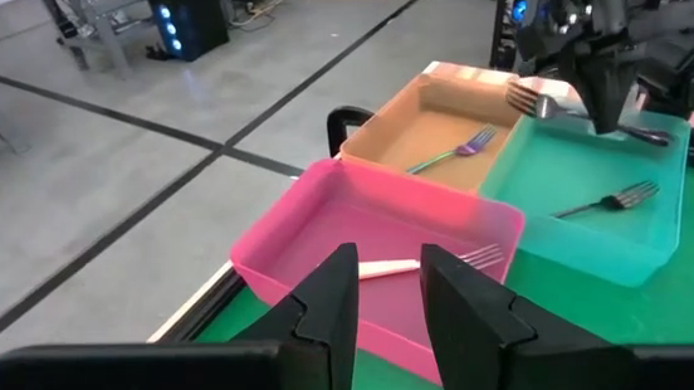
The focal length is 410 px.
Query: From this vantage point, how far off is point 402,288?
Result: From the lens, point 402,288 is about 43.7 cm away.
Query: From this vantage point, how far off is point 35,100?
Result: From the lens, point 35,100 is about 290.8 cm away.
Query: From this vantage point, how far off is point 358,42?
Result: From the lens, point 358,42 is about 311.8 cm away.
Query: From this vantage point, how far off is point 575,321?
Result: From the lens, point 575,321 is about 38.9 cm away.
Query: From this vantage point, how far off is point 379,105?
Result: From the lens, point 379,105 is about 238.0 cm away.
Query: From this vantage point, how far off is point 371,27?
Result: From the lens, point 371,27 is about 330.9 cm away.
